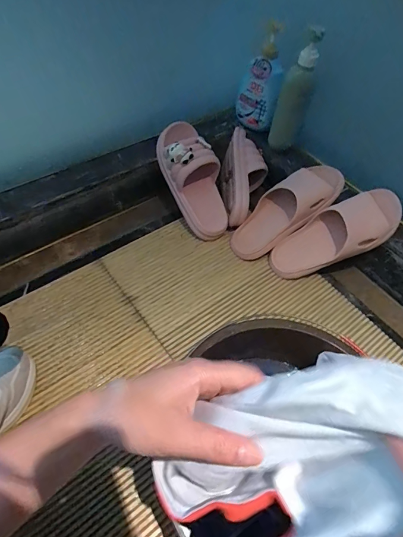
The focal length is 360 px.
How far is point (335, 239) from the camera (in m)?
0.65
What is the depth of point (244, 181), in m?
0.74
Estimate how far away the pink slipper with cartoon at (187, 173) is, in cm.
72.7
